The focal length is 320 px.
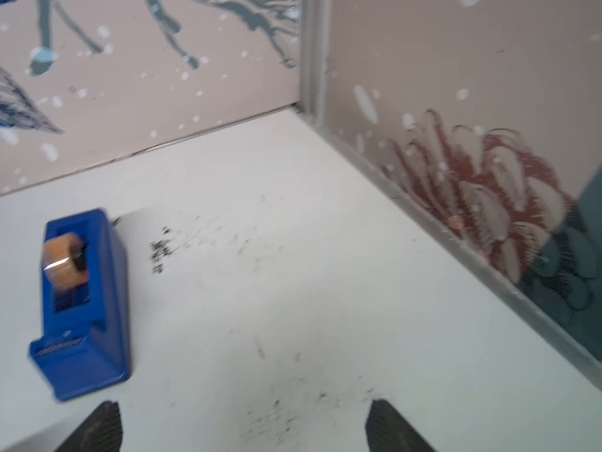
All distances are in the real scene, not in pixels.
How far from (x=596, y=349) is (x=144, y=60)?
0.623 m

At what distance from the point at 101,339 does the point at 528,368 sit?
0.340 metres

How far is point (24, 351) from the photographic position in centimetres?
25.9

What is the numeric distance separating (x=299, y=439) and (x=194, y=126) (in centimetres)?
48.8

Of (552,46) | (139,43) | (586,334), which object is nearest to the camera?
(552,46)

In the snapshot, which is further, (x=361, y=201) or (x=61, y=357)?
(x=361, y=201)

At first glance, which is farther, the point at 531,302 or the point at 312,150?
the point at 312,150

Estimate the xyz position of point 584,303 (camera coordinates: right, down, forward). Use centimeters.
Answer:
(25.2, 6.7, 34.2)

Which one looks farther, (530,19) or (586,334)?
(586,334)

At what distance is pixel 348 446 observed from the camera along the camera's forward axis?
0.785ft

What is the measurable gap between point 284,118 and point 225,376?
0.422 meters

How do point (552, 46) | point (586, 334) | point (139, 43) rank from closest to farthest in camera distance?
point (552, 46), point (586, 334), point (139, 43)

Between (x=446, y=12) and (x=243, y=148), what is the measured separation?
0.944ft

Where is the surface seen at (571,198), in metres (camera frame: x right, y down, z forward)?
(0.224, -0.021, 0.319)

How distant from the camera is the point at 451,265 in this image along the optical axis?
0.359m

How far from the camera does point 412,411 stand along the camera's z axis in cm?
26.0

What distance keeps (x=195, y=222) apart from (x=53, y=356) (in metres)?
0.212

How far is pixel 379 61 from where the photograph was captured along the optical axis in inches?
17.98

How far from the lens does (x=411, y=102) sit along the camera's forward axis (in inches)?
16.98

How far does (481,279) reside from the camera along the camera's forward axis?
350 mm

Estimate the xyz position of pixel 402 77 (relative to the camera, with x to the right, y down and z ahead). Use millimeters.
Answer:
(120, -171, 431)

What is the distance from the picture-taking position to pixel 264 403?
9.93 inches

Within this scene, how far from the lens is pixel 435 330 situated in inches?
12.12
